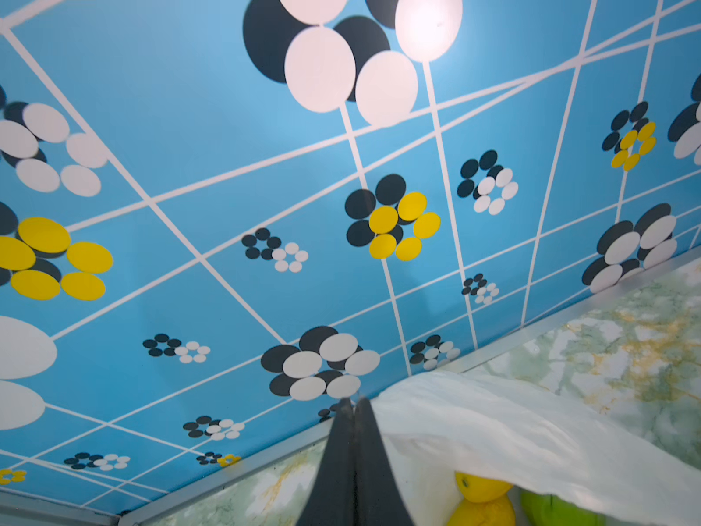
### Could you work out the distance between the surface at column 276, row 128 and the surface at column 95, row 59?
0.122 m.

### how far away is the surface at column 275, row 227 from the camera in this shot
0.294 m.

### depth from camera for the surface at column 95, row 59
0.189 m.

### Depth of the surface at column 305, row 275 from the viewer?
0.339 m.

